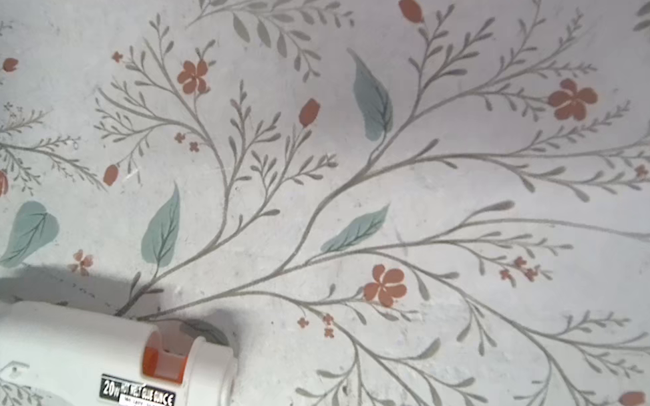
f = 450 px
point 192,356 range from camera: 16cm
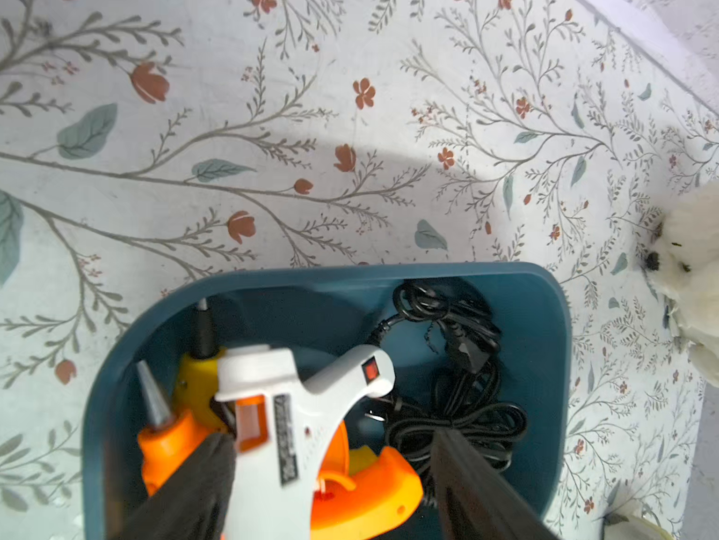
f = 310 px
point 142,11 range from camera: 14cm
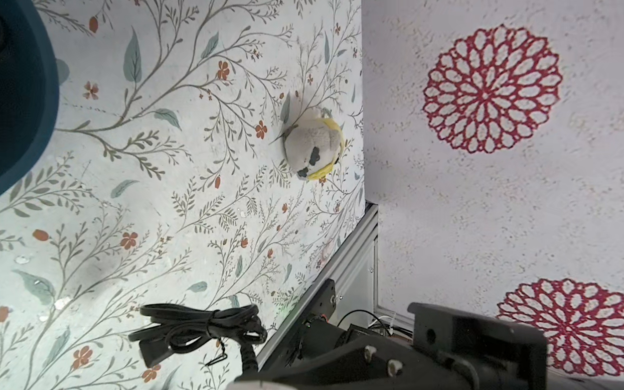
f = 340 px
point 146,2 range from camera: 23cm
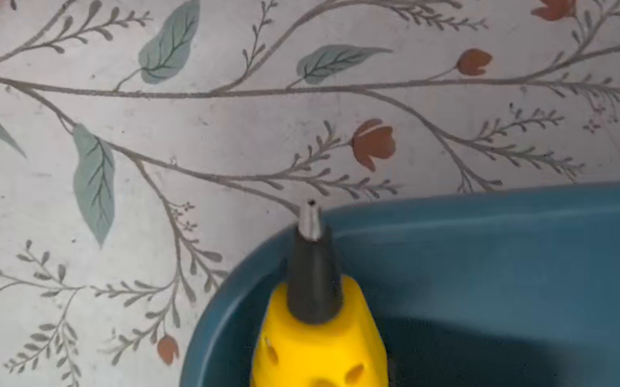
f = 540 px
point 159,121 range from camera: 19cm
